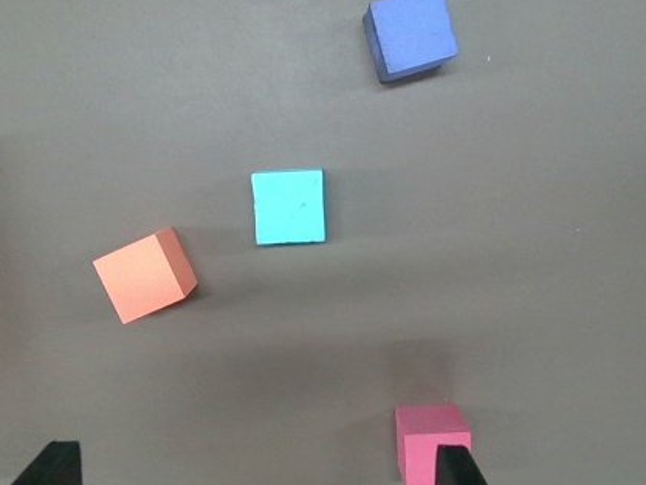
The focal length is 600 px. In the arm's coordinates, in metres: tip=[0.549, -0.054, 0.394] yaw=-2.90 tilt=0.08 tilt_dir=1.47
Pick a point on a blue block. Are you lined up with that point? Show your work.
Blue block: at (409, 27)
Going straight down, the gripper lands at: (297, 241)
Offset right in the picture ≈ 0.091 m
Offset up in the picture ≈ 0.170 m
Picture right, in the arm's axes = (cos(yaw), sin(yaw)) = (cos(-2.90), sin(-2.90)) = (-0.971, -0.239)
Picture up, in the arm's axes = (-sin(yaw), cos(yaw)) = (0.239, -0.971)
Move = offset right × picture right + offset up × picture up = 0.091 × (-0.971, -0.239) + 0.170 × (0.239, -0.971) = (-0.048, -0.187) m
Goal = tip + move = (0.549, -0.054) + (-0.048, -0.187) = (0.501, -0.241) m
Length of the move = √((-0.048)² + (-0.187)²) = 0.193 m
Lined up (within 0.02 m)? 0.193 ≥ 0.02, so no
